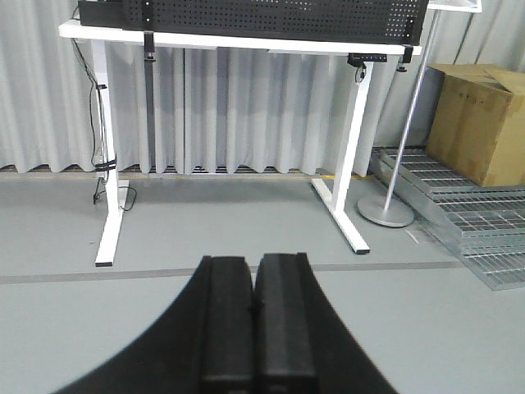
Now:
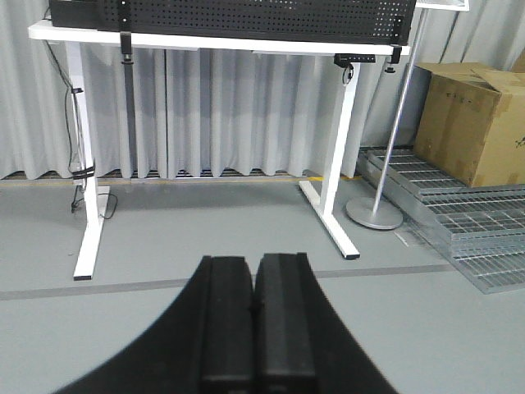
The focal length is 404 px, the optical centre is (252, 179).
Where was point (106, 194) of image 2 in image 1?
[125, 188]
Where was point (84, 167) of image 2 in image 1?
[106, 160]
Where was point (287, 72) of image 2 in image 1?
[302, 71]
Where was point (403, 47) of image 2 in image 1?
[414, 47]
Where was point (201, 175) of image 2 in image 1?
[216, 171]
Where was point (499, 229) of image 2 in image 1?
[510, 228]
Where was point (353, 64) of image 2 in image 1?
[366, 63]
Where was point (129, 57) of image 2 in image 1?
[151, 55]
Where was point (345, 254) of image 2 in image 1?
[356, 249]
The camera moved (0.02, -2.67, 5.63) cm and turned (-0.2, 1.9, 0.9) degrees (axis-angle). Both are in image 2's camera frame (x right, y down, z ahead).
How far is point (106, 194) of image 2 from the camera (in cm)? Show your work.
In image 1: (125, 188)
Lens distortion: small
With the camera's turn undone = (125, 188) rotated by (0.2, -1.9, -0.9) degrees = (110, 189)
Shift in y = 189 - 194 = -5 px, too small to triangulate
Depth ~ 194.3 cm
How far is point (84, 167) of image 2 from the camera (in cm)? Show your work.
In image 1: (106, 160)
Lens distortion: small
With the camera's turn undone = (106, 160) rotated by (0.2, -1.9, -0.9) degrees = (90, 161)
Shift in x = 90 - 84 = 6 px, too small to triangulate
Depth ~ 154.9 cm
